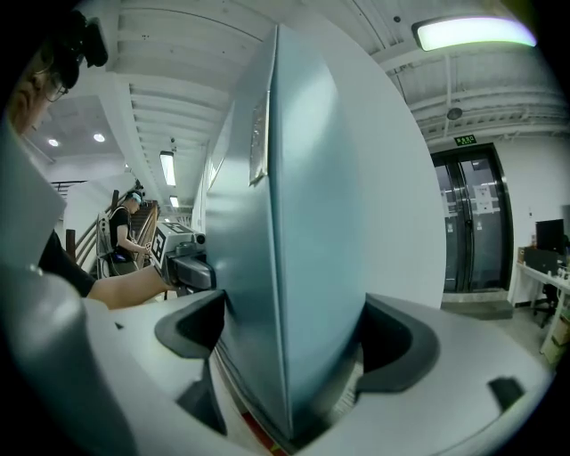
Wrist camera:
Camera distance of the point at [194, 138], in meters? About 1.553 m
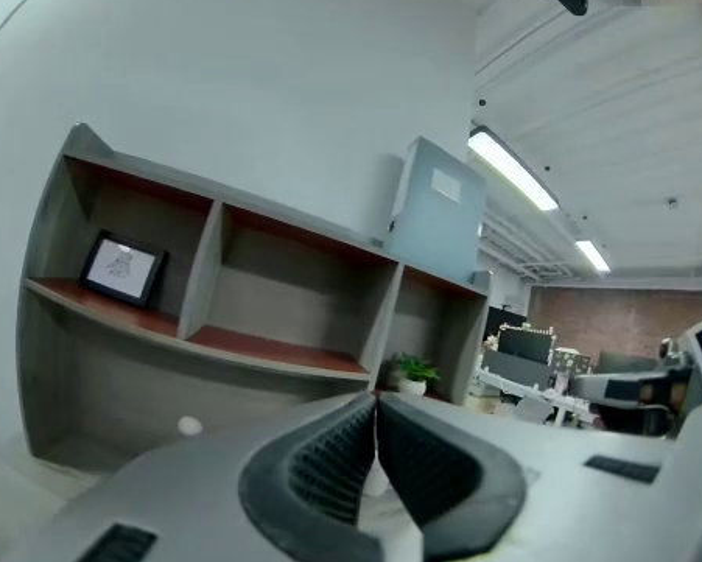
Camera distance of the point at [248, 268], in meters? About 0.455 m
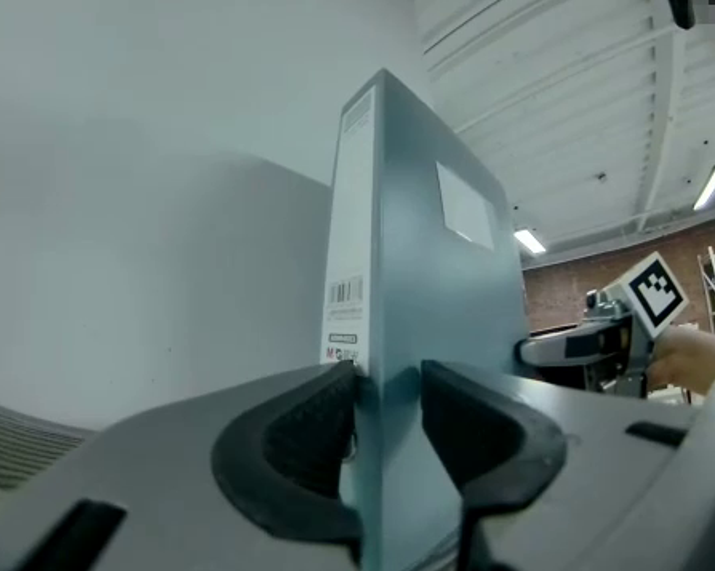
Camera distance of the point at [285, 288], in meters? About 0.225 m
